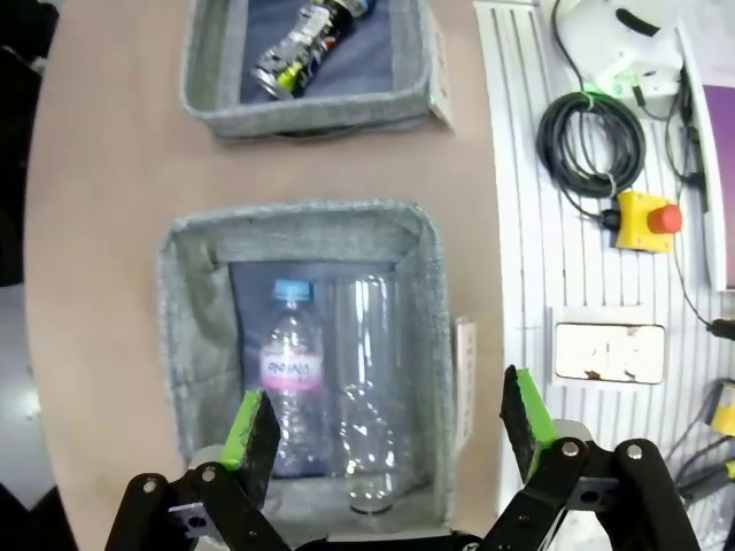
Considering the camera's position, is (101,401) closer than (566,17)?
Yes

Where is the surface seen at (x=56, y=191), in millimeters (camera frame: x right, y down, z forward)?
(-403, -118, 426)

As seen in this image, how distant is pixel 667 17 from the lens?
31.1cm

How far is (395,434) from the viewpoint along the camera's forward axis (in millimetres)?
339

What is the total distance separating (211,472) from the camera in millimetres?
97

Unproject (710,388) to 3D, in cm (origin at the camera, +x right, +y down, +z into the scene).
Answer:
(56.3, 17.5, 50.0)

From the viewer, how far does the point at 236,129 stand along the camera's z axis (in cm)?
35.3

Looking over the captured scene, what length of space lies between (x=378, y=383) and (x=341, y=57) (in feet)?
1.064

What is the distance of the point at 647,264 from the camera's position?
1.671 ft

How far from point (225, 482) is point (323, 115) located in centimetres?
31.3

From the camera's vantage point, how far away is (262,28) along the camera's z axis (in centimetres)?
39.5

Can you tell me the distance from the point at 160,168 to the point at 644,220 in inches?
23.40

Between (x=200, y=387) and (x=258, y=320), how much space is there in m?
0.101

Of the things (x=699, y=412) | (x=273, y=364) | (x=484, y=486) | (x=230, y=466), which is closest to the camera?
(x=230, y=466)

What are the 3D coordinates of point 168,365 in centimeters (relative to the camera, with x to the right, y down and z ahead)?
(-15.5, 6.5, 29.5)

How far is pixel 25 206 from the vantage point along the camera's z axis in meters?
0.432

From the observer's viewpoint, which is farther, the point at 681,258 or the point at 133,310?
the point at 681,258

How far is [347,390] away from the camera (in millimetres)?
338

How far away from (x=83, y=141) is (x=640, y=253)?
30.36 inches

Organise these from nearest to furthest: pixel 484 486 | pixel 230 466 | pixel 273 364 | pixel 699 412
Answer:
pixel 230 466, pixel 273 364, pixel 484 486, pixel 699 412

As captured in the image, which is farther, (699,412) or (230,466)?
(699,412)

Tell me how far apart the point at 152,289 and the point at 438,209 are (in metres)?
0.316

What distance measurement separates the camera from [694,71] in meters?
0.433
